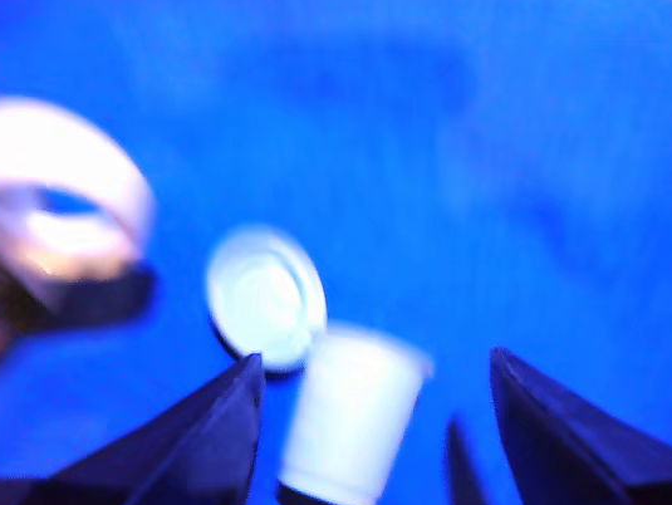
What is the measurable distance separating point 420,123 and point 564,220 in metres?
0.058

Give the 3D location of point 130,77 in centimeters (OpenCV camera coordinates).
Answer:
(-7.0, -6.0, 19.6)

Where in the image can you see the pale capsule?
(351,422)

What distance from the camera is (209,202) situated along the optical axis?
17.6 centimetres

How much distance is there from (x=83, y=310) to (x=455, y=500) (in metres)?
0.110

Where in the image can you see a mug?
[53, 206]

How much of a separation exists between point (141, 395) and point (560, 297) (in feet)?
0.403

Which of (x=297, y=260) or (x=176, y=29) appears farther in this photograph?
(x=176, y=29)

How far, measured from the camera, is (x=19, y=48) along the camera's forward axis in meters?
0.199

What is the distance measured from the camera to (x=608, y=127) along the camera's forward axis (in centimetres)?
18.6

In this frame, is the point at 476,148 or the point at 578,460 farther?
the point at 476,148

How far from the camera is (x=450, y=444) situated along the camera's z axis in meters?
0.151

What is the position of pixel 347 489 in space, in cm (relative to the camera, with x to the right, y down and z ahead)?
(0.3, 5.2, 12.5)

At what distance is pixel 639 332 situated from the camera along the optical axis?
16.5cm

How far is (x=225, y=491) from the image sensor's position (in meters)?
0.104

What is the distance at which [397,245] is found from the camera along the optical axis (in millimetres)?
178

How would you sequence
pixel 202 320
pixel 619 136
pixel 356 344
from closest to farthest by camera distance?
1. pixel 356 344
2. pixel 202 320
3. pixel 619 136

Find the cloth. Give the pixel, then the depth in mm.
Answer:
(549, 124), 188 mm

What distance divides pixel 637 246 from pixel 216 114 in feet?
0.468

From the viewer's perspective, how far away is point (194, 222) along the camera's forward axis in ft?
0.565
